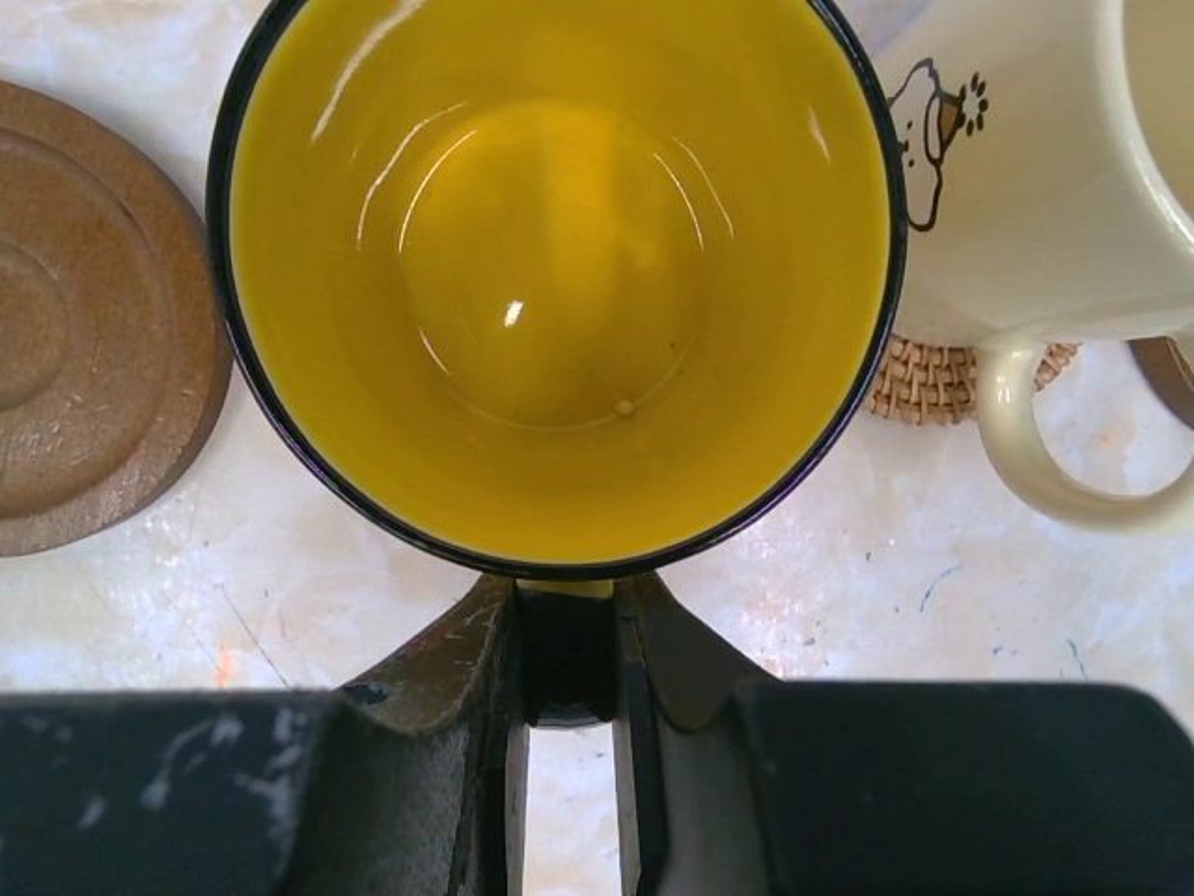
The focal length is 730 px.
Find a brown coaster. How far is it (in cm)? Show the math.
Location: (84, 318)
Edge pixels: (116, 135), (116, 523)
Span in the image = 523 - 135 = 388 px
Real span ~ 9.0 cm
Distance = focal length * real span / span in the image = 730 * 9.0 / 388 = 16.9 cm
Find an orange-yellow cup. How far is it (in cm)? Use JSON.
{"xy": [562, 262], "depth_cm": 12.7}
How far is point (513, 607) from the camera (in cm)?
10.5
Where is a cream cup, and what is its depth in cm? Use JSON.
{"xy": [1045, 168], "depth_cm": 10.6}
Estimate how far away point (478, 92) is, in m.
0.114
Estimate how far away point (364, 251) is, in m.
0.116
